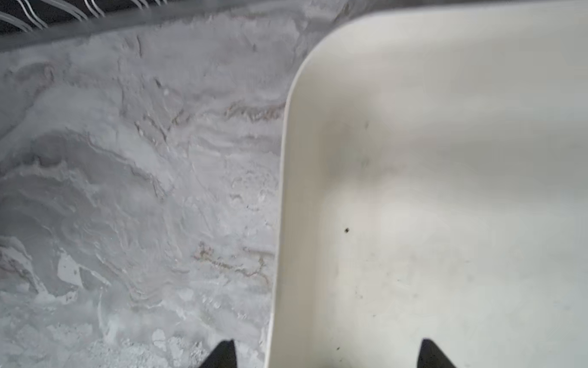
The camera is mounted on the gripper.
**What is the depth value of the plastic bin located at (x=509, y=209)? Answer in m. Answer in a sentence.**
In camera coordinates, the plastic bin located at (x=509, y=209) has a depth of 0.176 m.

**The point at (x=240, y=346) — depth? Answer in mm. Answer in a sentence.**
Looking through the camera, the point at (x=240, y=346) is about 216 mm away.

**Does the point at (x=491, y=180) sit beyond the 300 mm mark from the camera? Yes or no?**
No

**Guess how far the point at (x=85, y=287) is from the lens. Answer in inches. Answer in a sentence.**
The range from the camera to the point at (x=85, y=287) is 10.6 in.

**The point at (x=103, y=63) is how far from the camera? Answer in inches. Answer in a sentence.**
The camera sees the point at (x=103, y=63) at a depth of 12.4 in.

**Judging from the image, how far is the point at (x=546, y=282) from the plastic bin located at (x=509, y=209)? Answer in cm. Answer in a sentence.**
The straight-line distance between the point at (x=546, y=282) and the plastic bin located at (x=509, y=209) is 4.7 cm.

